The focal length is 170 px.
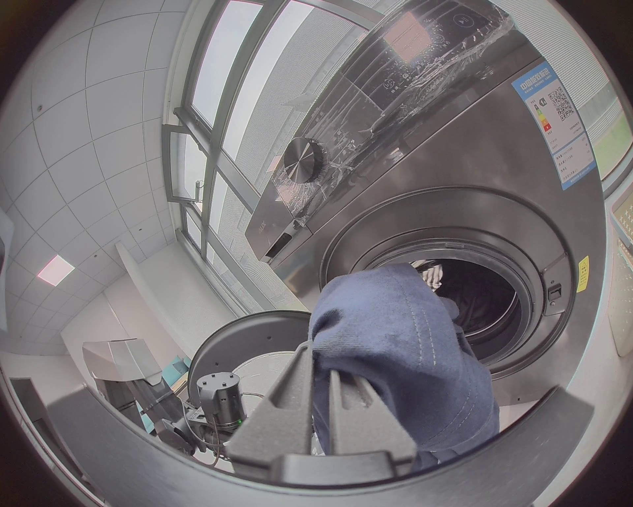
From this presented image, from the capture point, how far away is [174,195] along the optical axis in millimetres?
2225

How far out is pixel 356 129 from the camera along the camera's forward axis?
0.151 metres

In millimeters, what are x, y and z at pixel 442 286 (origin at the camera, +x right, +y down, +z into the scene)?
(372, 99, 434)

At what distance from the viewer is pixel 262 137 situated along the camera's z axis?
3.674 ft

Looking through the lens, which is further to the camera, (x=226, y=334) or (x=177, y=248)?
(x=177, y=248)

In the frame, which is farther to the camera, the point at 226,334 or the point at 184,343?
the point at 184,343

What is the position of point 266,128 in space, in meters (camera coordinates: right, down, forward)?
(-0.367, -0.910, 1.058)

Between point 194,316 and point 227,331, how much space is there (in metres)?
3.567

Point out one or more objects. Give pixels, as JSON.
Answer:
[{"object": "garment", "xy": [402, 342]}]

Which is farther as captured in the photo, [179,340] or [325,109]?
[179,340]

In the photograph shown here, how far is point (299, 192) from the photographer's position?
239 millimetres

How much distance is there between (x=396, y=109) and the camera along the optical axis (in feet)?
0.387

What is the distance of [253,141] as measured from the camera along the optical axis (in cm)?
118.0

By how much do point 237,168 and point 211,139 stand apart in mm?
441

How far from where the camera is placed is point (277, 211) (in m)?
0.292

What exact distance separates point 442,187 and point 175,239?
4.735 meters

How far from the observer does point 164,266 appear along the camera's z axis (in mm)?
2916

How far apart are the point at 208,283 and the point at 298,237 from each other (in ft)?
12.857
